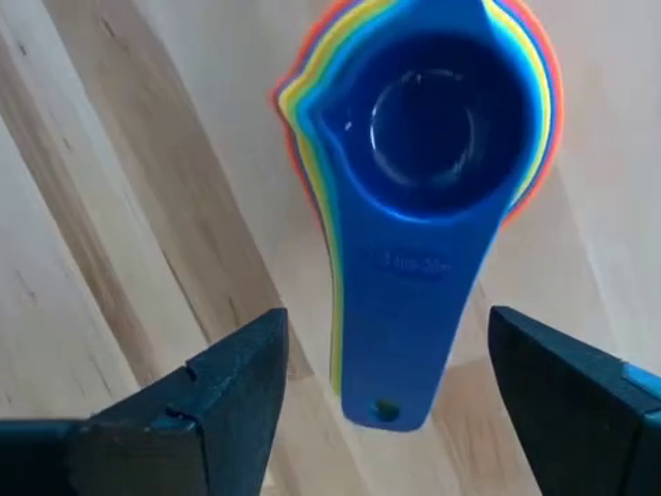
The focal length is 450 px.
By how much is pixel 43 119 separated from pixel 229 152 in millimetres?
90

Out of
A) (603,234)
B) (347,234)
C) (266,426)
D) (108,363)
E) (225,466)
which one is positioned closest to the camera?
(225,466)

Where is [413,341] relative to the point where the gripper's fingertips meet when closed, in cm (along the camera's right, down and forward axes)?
(1.0, 1.0, 2.8)

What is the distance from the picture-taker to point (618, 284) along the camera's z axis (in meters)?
0.19

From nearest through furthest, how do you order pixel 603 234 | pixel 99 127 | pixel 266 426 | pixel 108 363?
pixel 266 426 < pixel 603 234 < pixel 99 127 < pixel 108 363

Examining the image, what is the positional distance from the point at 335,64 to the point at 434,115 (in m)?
0.03

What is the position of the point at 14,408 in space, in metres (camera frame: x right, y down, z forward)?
(-0.169, 0.086, 0.245)

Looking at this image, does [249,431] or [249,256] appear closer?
[249,431]

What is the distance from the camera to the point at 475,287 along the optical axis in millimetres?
197

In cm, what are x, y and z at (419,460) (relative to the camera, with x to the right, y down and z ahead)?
(4.4, 10.4, 21.7)

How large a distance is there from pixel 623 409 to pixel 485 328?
14.4 cm

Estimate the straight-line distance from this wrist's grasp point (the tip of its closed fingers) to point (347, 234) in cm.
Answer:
3.2

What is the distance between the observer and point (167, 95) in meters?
0.20

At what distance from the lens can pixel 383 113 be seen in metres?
0.13

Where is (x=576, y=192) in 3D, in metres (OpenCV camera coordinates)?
(0.104, -0.024, 0.183)

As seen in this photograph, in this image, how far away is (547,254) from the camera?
0.19 meters

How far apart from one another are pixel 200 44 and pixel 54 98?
0.07 m

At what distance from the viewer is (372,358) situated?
0.463 feet

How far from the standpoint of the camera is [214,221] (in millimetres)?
209

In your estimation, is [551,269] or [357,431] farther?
[357,431]

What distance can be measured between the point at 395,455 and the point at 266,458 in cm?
15.2

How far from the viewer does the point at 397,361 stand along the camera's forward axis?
0.459 ft

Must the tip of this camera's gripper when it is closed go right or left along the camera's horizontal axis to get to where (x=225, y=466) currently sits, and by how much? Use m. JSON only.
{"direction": "left", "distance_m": 0.031}

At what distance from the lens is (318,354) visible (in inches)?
8.43

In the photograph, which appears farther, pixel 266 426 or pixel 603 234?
pixel 603 234

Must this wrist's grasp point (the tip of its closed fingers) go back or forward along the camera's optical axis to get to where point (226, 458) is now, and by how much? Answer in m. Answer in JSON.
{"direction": "back", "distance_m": 0.042}
